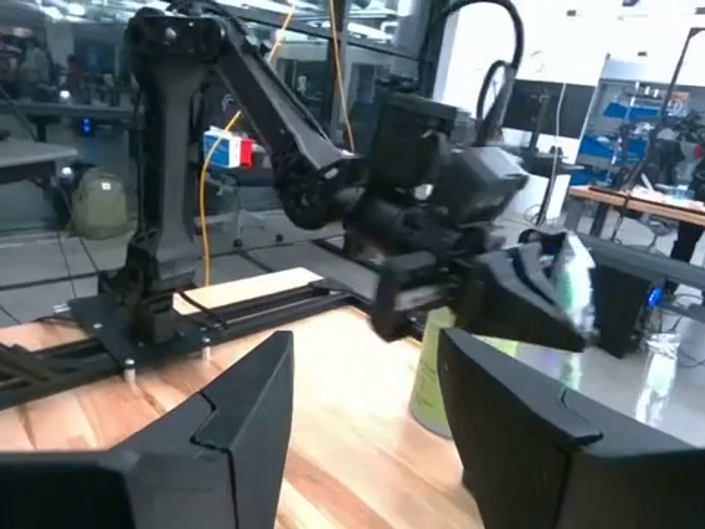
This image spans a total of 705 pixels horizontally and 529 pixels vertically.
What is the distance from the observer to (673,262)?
264.9 cm

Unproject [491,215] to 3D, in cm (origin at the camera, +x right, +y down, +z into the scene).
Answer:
(9.9, -3.5, 34.6)

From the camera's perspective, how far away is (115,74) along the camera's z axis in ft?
11.286

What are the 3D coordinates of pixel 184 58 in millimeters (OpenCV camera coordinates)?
(-166, -204, 459)

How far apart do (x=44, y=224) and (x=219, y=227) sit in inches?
47.85

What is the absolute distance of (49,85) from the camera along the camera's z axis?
3.259 meters

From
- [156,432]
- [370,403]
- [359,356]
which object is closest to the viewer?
[156,432]

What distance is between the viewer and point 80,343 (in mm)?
592

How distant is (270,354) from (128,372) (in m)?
0.554

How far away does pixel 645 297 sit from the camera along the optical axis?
2633 millimetres

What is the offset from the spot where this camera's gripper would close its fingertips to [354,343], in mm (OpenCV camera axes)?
(-2, 104, 637)

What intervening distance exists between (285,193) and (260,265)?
2.898 m

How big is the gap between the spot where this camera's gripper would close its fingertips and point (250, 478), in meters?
0.050

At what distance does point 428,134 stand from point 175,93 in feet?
0.950

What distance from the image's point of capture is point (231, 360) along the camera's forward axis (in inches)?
25.60

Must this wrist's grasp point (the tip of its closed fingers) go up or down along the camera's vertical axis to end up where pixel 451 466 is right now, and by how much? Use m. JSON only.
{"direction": "down", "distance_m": 0.201}

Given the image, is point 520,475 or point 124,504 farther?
point 520,475

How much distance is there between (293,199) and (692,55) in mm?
4574

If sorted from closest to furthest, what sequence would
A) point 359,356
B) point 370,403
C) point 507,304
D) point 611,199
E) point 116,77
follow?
1. point 507,304
2. point 370,403
3. point 359,356
4. point 611,199
5. point 116,77

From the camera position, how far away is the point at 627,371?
8.554 feet

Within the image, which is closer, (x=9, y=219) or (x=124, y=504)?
(x=124, y=504)

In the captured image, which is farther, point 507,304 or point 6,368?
point 6,368

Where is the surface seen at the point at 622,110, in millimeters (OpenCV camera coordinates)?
(2519, -1439, 4559)

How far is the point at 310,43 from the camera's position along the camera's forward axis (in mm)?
4189

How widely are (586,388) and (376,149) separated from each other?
94.19 inches

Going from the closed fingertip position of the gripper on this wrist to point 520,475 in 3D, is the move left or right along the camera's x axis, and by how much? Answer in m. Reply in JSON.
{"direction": "right", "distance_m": 0.020}

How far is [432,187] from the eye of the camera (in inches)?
14.18
